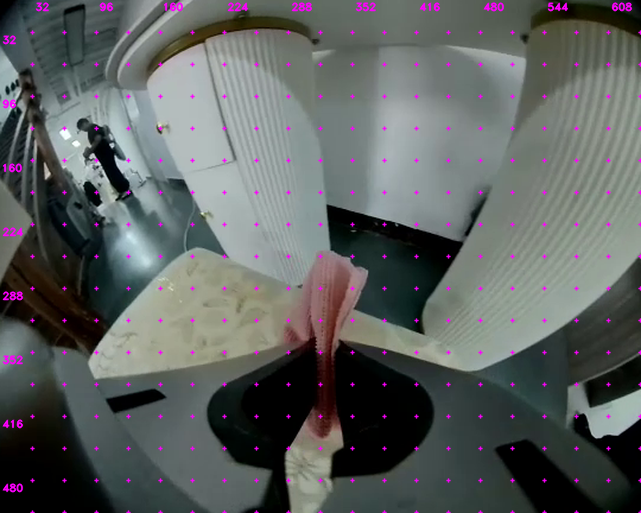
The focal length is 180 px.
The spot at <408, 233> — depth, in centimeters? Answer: 73.4
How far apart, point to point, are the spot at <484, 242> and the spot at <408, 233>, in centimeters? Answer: 50.9
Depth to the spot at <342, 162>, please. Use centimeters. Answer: 67.6
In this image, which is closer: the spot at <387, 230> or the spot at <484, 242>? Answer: spot at <484, 242>
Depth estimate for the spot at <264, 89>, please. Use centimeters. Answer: 23.4
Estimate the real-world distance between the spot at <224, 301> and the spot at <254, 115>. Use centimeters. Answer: 31.2
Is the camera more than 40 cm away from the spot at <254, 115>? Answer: No
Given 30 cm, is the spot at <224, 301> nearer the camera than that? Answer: Yes
